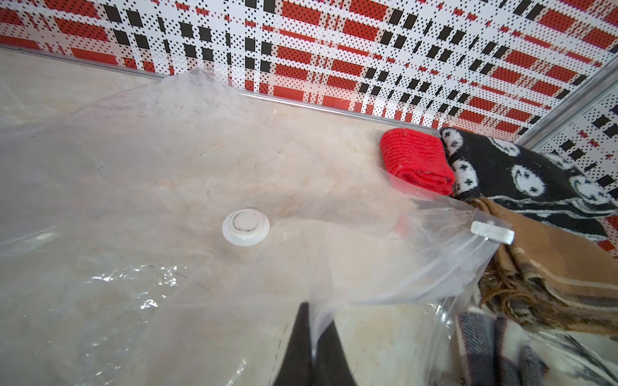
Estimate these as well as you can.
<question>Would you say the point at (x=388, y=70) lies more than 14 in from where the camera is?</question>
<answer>yep</answer>
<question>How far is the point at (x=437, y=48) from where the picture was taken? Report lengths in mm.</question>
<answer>445 mm</answer>
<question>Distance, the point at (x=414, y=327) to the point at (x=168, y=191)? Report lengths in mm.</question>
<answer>336 mm</answer>
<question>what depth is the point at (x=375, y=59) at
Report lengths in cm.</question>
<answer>45.4 cm</answer>
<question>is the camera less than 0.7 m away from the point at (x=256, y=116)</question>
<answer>yep</answer>
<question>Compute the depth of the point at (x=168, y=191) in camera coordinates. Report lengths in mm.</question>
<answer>271 mm</answer>
